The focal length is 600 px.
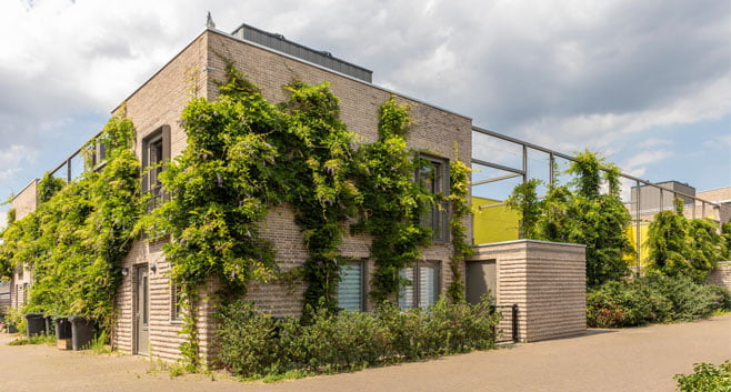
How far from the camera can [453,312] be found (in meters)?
12.4

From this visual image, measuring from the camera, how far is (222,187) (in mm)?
10516

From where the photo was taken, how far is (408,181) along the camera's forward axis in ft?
45.3

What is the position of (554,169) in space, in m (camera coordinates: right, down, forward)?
(6.44, -0.91, 20.30)

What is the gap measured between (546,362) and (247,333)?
5306mm

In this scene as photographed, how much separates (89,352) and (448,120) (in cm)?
1035

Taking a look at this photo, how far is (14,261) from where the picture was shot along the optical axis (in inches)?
787

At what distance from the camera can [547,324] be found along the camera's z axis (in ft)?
48.0

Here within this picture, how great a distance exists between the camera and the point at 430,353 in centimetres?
1167

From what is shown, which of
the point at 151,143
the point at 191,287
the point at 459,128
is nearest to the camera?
the point at 191,287

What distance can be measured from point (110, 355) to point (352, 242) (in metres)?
5.79

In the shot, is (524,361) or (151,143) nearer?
(524,361)

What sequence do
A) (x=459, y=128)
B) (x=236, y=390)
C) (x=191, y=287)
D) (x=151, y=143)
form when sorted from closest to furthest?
1. (x=236, y=390)
2. (x=191, y=287)
3. (x=151, y=143)
4. (x=459, y=128)

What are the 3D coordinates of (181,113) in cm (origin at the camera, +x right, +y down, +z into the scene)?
(-345, -154, 1120)

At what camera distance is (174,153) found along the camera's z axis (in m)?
11.8

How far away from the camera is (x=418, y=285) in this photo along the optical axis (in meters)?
14.3

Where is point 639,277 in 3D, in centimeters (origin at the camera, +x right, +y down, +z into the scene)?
(1034, 306, 2252)

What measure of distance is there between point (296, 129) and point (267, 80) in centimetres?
127

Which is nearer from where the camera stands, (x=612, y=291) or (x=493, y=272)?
(x=493, y=272)

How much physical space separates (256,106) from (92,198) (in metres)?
5.74

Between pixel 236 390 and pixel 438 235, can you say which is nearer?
pixel 236 390

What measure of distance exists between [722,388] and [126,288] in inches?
457

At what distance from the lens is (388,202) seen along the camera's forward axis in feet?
43.4
